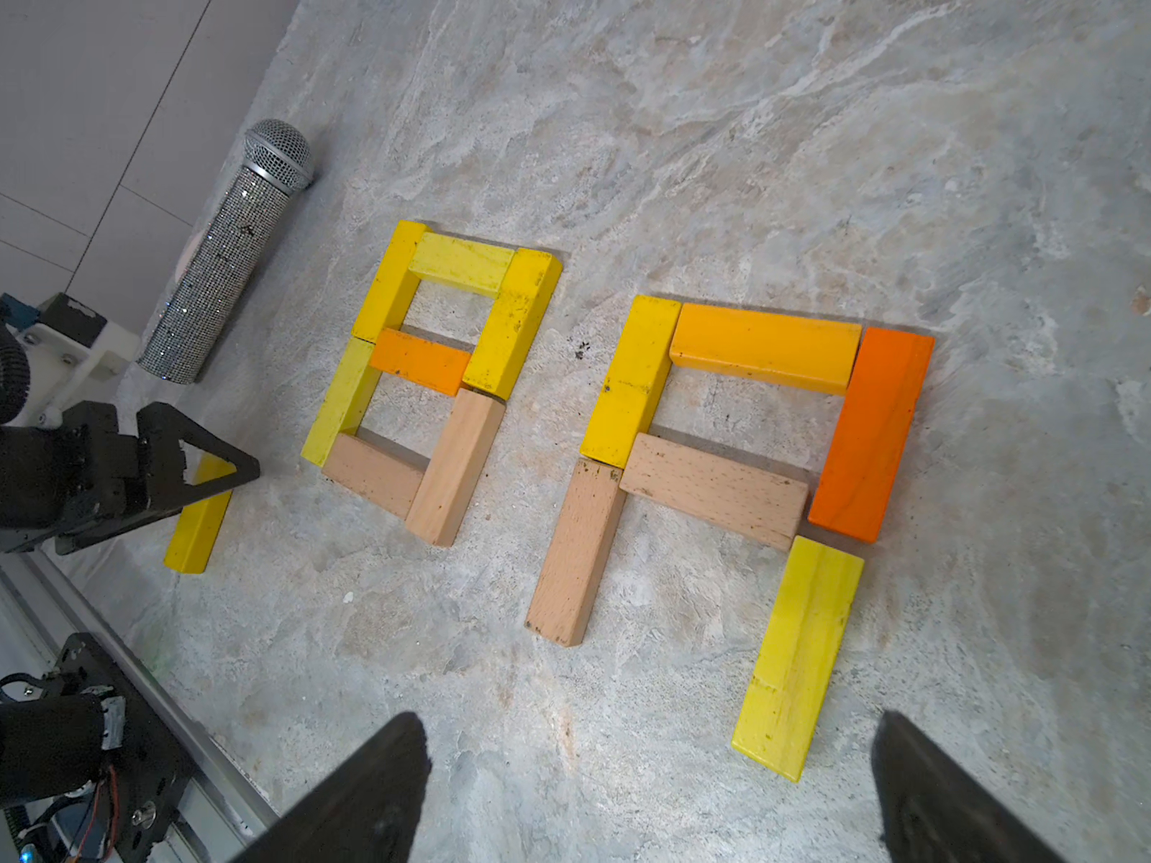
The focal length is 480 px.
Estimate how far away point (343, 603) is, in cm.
32.7
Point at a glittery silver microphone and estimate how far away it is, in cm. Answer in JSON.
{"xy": [224, 253], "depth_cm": 42.9}
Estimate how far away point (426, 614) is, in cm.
30.0
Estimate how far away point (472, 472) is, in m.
0.303
